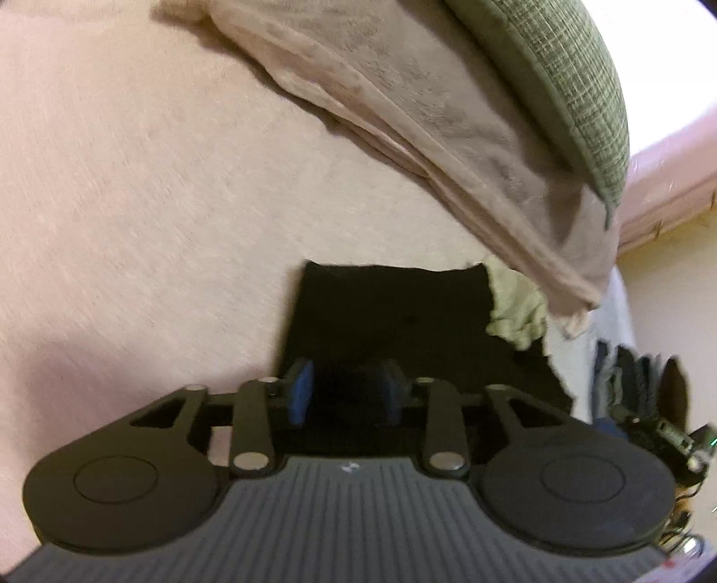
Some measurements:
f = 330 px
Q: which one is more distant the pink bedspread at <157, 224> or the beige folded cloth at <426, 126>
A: That's the beige folded cloth.
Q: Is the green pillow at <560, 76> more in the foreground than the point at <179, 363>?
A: no
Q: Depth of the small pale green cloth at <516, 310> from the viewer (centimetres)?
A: It's roughly 30.4 cm from the lens.
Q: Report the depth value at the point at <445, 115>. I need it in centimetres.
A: 27.8 cm, roughly.
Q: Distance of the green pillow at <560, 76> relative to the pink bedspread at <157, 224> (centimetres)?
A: About 37.0 cm.
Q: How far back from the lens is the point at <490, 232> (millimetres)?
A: Close to 353 mm.
